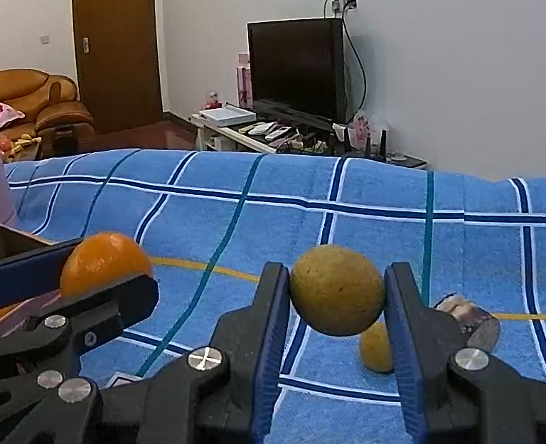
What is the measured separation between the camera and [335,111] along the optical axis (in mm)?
1749

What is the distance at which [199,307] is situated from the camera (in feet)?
0.966

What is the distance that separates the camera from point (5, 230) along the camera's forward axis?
327mm

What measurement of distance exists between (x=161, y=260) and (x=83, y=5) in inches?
169.67

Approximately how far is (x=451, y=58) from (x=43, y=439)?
1511mm

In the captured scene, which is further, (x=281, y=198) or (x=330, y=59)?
(x=330, y=59)

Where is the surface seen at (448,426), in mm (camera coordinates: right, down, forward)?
(29, 37, 67)

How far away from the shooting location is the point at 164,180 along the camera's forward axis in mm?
406

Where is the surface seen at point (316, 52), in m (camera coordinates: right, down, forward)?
(0.173, -0.715, 1.747)

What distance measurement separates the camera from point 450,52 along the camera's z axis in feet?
4.252

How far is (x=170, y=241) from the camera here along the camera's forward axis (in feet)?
1.148

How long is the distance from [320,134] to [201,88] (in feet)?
6.220

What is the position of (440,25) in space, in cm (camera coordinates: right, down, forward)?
(56.2, -66.2, 130.0)

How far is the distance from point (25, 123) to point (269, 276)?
12.339 feet

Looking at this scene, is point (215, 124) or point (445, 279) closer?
point (445, 279)

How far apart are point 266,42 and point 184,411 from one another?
2178mm

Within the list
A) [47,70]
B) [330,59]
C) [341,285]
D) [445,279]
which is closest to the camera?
[341,285]

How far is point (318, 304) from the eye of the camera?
0.111 m

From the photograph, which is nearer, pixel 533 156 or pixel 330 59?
pixel 533 156

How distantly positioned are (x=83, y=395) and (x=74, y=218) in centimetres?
37.9

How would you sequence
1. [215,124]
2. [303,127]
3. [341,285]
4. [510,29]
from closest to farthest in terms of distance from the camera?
[341,285] < [510,29] < [303,127] < [215,124]

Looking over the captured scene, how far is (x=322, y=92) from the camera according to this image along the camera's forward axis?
1.786 metres

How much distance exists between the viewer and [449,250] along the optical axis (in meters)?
0.296
